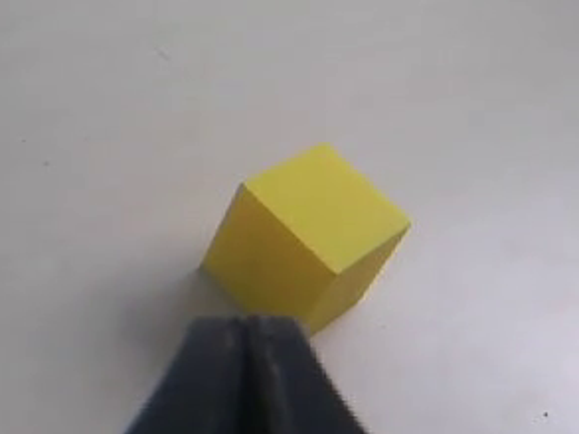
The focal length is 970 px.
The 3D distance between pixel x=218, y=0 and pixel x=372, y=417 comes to 31.4 centimetres.
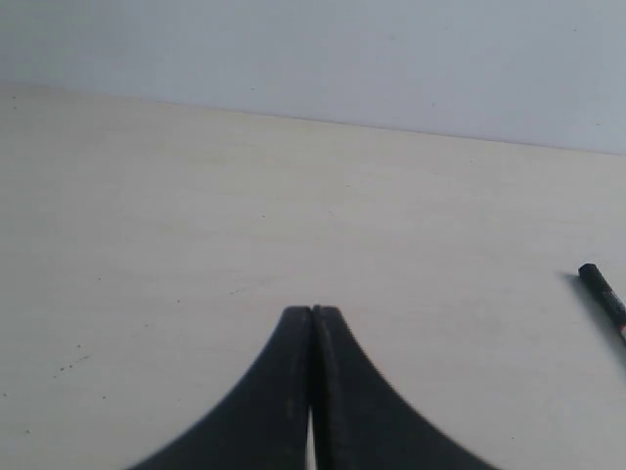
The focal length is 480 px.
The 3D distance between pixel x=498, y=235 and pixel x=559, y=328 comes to 12.8 centimetres.
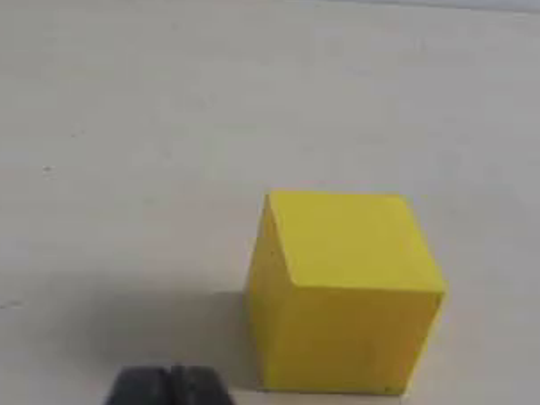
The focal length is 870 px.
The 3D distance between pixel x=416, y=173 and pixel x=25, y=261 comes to 23.7 centimetres.
